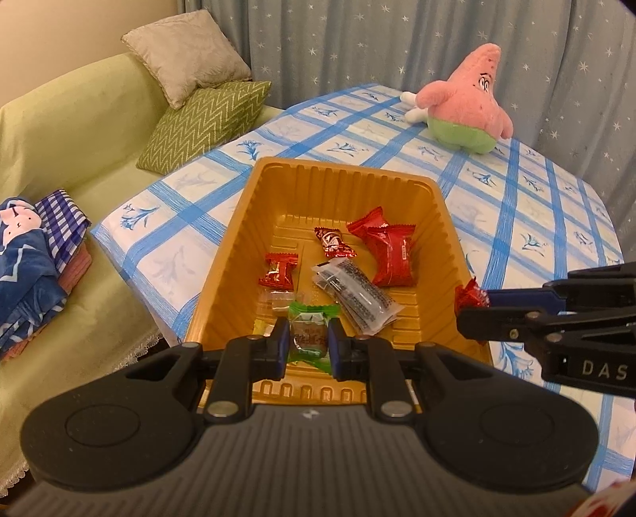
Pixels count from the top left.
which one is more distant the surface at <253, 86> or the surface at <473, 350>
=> surface at <253, 86>
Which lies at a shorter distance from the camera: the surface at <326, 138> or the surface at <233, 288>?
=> surface at <233, 288>
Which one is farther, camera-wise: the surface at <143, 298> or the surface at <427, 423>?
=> surface at <143, 298>
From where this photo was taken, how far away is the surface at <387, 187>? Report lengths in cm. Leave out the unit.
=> 33.0
